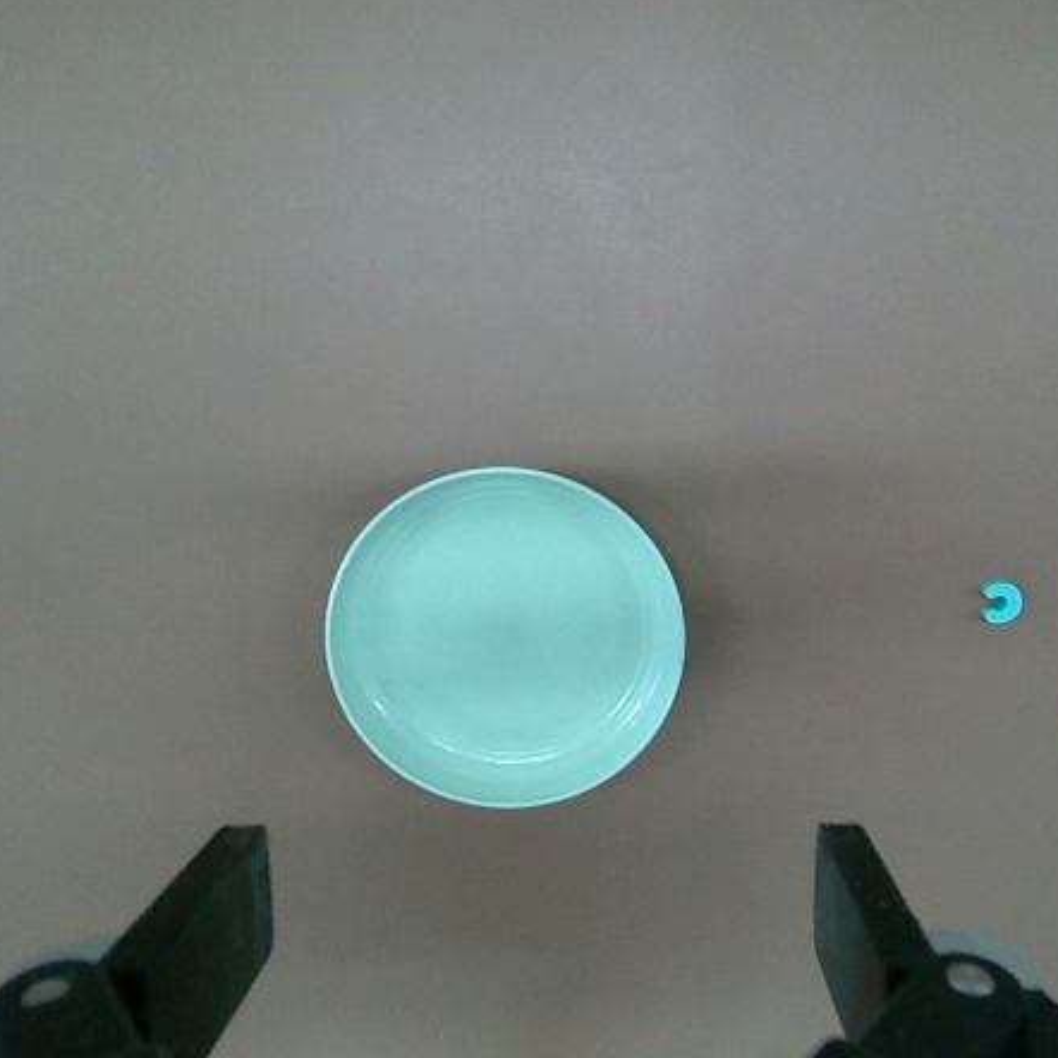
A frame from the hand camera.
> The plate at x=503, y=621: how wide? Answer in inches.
7.7 in
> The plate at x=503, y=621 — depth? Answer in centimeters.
53.1 cm
